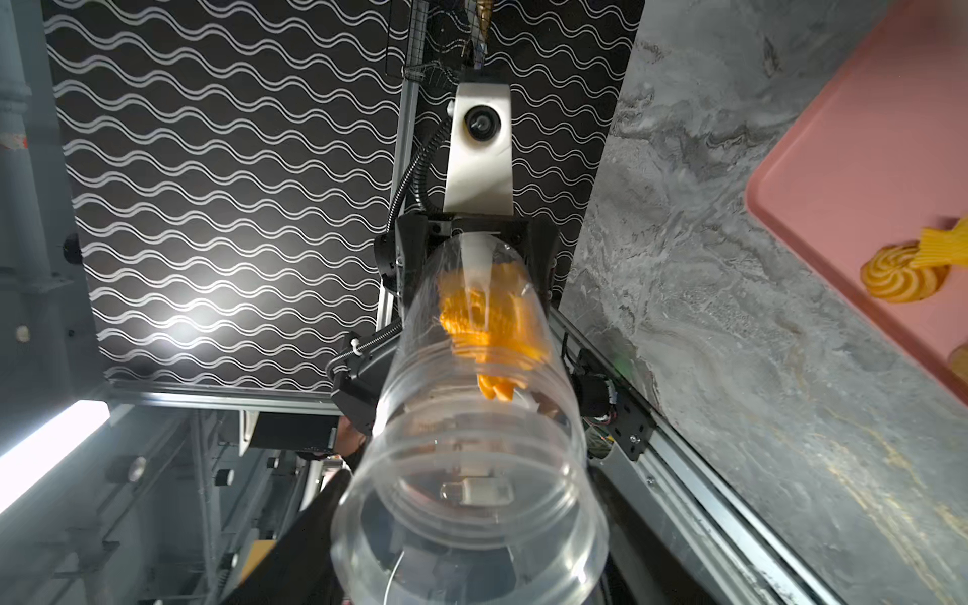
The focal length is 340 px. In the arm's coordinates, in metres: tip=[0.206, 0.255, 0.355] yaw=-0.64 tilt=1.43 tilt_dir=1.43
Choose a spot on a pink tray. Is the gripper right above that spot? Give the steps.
Pink tray: at (862, 177)
Spot straight below the gripper: (471, 489)
Error right in the picture: about 0.016 m
Error up in the picture: about 0.226 m
Picture right, in the arm's axes = (cos(yaw), sin(yaw)) = (cos(-0.64), sin(-0.64)) = (0.802, -0.597)
Picture up, in the arm's axes = (-sin(yaw), cos(yaw)) = (0.597, 0.802)
Move = error right * picture right + error up * picture up = 0.016 * (0.802, -0.597) + 0.226 * (0.597, 0.802) = (0.148, 0.172) m
New position = tip + move = (0.206, 0.255) + (0.148, 0.172) = (0.354, 0.427) m
Distance to move = sqrt(0.148^2 + 0.172^2) = 0.227 m
Lined up (within 0.02 m)? 0.227 >= 0.02, so no
